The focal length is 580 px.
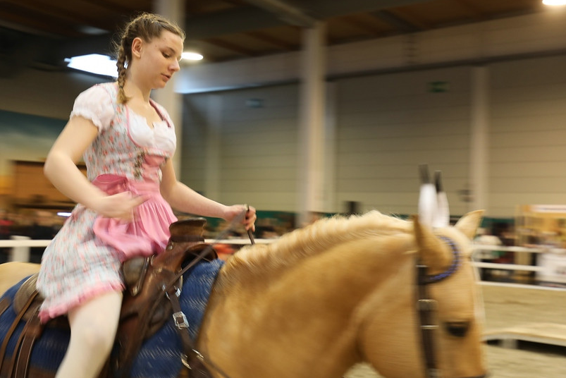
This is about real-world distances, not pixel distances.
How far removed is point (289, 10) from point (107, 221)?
35.2ft

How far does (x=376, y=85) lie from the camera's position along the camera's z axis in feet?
52.3

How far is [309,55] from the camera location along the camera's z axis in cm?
1282

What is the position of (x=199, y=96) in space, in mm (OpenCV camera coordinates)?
(-2787, -3080, 19401)

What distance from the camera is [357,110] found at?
641 inches

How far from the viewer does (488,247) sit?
12.0 m

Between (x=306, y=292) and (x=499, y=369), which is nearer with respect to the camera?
(x=306, y=292)

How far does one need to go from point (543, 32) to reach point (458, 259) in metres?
13.6

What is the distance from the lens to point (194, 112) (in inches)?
771

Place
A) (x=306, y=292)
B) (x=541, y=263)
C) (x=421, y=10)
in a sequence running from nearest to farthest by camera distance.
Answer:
1. (x=306, y=292)
2. (x=541, y=263)
3. (x=421, y=10)

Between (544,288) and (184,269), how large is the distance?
10.9 m

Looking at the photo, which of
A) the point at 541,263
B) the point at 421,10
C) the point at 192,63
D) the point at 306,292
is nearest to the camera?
the point at 306,292

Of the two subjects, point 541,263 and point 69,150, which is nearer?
point 69,150

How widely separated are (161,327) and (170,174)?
2.02 ft

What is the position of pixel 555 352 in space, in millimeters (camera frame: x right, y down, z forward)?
(2566, 1535, 5509)

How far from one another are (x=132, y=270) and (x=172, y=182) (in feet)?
1.61

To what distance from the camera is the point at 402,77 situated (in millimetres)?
15501

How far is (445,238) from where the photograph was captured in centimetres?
141

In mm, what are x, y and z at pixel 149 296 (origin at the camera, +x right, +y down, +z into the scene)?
(-357, 287, 1564)

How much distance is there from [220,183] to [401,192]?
6436 millimetres

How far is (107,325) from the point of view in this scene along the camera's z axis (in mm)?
1495

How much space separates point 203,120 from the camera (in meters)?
19.4
